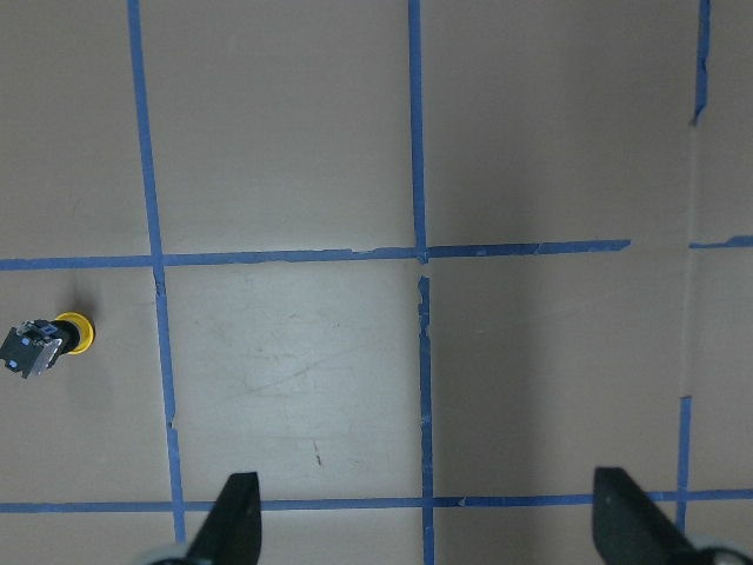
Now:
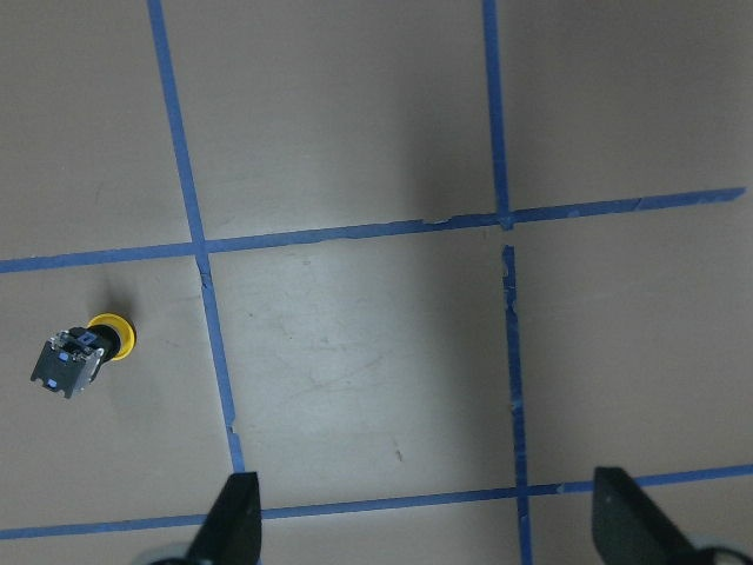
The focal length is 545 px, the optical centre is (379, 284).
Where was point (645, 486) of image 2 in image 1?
[541, 506]
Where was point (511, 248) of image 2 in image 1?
[426, 279]
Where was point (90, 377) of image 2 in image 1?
[47, 363]
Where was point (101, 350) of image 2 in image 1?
[60, 340]
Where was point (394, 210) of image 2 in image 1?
[327, 239]
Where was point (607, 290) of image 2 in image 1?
[509, 322]
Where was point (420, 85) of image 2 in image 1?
[354, 137]
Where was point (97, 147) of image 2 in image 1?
[77, 168]
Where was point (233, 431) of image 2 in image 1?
[172, 426]
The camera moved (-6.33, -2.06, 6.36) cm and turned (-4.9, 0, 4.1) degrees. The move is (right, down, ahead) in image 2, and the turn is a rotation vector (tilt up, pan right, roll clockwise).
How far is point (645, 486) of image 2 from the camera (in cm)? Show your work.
Same point in image 1: (541, 506)
Lens distortion: small
Without the rotation = (541, 506) rotated by (4.9, 0, -4.1) degrees = (550, 442)
Shift in x = 550 − 645 = -95 px
Pixels from centre = 550 − 379 = 171 px
Depth = (focal length × move right − pixels from centre × move ahead) ÷ shift = (545 × (-6.33) − 171 × 6.36) ÷ (-95) = (-3449.85 − 1087.56) ÷ (-95) = -4537.41 ÷ (-95) = 47.8 cm
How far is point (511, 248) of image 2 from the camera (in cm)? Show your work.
Same point in image 1: (426, 279)
Lens distortion: small
Without the rotation = (426, 279) rotated by (4.9, 0, -4.1) degrees = (424, 229)
Shift in x = 424 − 511 = -87 px
Pixels from centre = 424 − 379 = 45 px
Depth = (focal length × move right − pixels from centre × move ahead) ÷ shift = (545 × (-6.33) − 45 × 6.36) ÷ (-87) = (-3449.85 − 286.2) ÷ (-87) = -3736.05 ÷ (-87) = 42.9 cm
